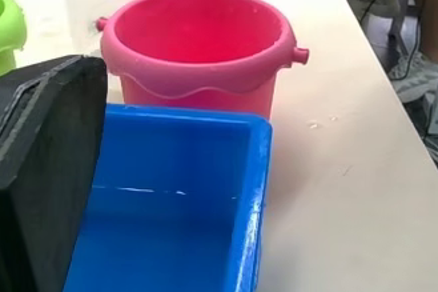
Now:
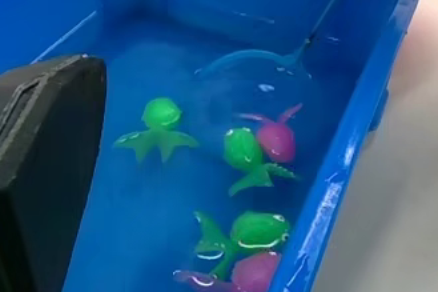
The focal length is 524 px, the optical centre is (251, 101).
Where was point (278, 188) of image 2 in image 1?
out of view
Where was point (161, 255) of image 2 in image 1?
out of view
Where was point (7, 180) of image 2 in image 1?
on the gripper
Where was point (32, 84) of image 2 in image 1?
on the gripper
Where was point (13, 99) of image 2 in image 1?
on the gripper
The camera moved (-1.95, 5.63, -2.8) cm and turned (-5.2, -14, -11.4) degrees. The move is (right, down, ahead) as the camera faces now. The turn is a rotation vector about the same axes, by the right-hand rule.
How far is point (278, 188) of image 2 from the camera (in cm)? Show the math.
Match in image 1: out of view, so can't triangulate
Estimated depth ≈ 23.8 cm
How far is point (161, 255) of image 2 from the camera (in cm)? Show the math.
Match in image 1: out of view, so can't triangulate
Estimated depth ≈ 20.9 cm
